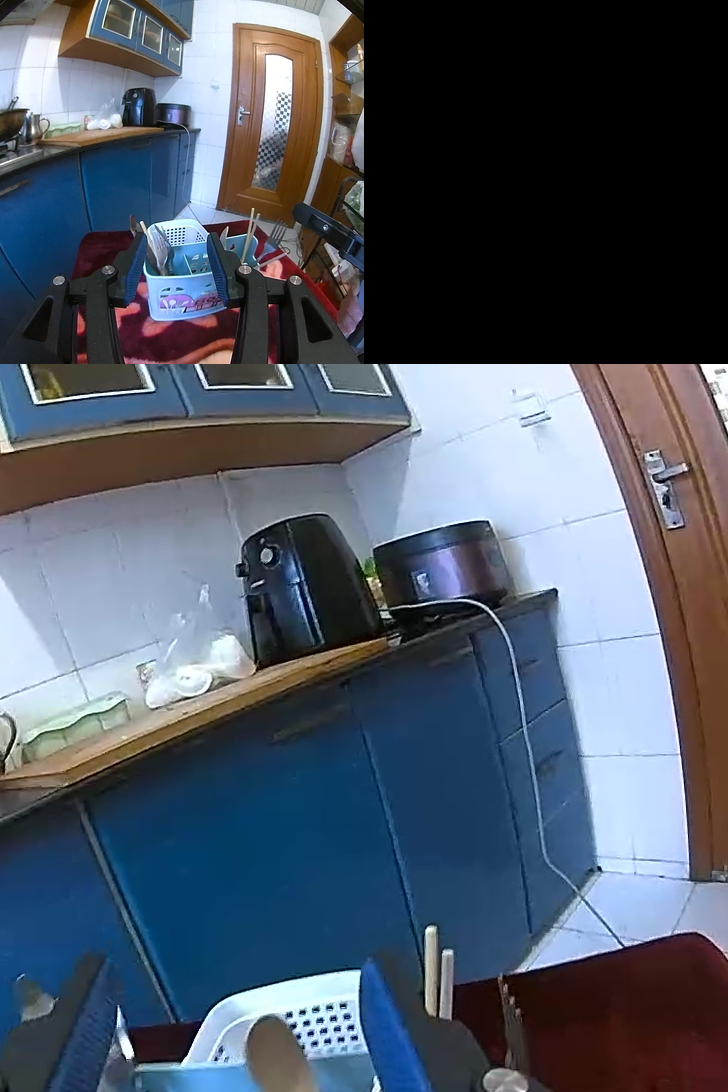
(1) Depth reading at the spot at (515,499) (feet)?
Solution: 4.8
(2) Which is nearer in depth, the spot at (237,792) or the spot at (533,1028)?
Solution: spot at (533,1028)
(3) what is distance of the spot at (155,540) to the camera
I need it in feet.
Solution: 4.3
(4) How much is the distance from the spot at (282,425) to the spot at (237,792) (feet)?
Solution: 2.9
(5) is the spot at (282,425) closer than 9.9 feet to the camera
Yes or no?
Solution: Yes
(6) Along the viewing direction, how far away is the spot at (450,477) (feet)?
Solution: 5.1
